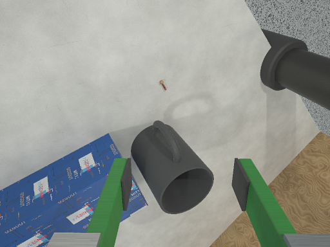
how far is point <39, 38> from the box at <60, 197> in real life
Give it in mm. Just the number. 177
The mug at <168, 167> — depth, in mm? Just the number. 313
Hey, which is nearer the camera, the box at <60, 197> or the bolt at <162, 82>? box
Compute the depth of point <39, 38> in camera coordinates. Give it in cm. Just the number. 26.0
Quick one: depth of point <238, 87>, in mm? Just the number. 426
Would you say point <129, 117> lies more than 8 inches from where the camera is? yep
